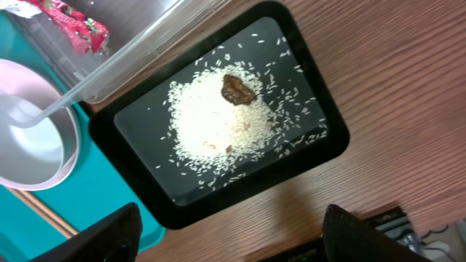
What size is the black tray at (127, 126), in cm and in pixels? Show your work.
Actual span ≈ 27.9 cm
Edges: (133, 189), (316, 67)
Span in pixels = √((316 - 133)² + (189 - 67)²) = 220 px
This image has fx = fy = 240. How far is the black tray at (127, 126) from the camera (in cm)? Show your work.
Distance = focal length · actual span / span in pixels = 240 · 27.9 / 220 = 30.4 cm
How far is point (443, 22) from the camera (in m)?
0.25
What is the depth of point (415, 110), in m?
0.28
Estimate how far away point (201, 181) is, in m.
0.34
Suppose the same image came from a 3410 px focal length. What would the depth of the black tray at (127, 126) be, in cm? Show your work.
Distance = focal length · actual span / span in pixels = 3410 · 27.9 / 220 = 432.4 cm
